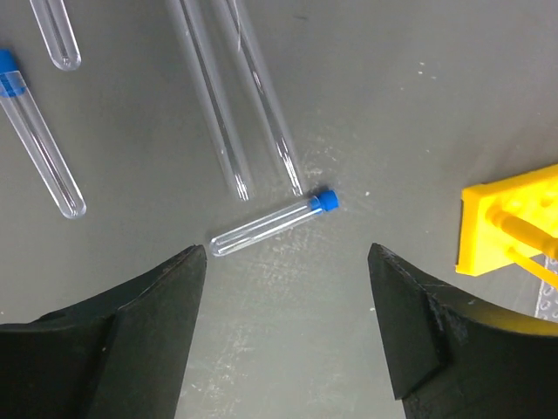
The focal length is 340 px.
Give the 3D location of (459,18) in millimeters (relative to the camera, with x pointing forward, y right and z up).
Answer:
(205, 107, 117)

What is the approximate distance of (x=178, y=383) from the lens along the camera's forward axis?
115 millimetres

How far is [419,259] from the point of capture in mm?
276

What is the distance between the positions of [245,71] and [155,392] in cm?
15.7

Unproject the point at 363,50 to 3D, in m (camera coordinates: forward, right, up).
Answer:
(0.198, 0.047, 0.093)

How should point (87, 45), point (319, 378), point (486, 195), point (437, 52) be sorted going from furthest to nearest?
point (319, 378), point (486, 195), point (437, 52), point (87, 45)

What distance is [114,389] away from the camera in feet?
0.24

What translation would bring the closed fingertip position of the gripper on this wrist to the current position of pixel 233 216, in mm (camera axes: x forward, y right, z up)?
(68, -33, 15)

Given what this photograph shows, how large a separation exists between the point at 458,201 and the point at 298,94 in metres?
0.15

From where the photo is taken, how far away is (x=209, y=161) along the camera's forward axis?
200mm

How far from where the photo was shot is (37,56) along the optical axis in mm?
159

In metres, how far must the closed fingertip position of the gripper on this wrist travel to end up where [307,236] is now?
0.09

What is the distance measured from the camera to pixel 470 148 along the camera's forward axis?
0.807ft

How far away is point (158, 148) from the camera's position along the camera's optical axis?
0.19m

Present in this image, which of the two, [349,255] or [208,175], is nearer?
[208,175]

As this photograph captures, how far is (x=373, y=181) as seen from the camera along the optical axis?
23.5 centimetres

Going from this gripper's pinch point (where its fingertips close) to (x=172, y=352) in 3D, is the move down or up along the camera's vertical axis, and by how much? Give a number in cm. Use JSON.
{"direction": "down", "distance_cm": 2.6}

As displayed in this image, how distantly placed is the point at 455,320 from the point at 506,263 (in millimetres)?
263

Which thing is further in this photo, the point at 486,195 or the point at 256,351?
the point at 256,351

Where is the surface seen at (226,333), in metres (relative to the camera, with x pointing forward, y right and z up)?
(0.254, -0.043, -0.093)

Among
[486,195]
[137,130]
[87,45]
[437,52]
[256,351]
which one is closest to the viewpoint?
[87,45]

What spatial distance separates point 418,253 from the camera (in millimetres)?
273

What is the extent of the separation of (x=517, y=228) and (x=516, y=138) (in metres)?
0.07

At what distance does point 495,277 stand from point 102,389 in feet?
1.10

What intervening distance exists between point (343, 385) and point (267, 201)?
0.675 ft

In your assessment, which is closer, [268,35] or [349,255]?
[268,35]

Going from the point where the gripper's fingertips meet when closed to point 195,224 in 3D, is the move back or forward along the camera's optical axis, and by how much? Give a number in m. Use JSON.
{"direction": "forward", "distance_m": 0.064}
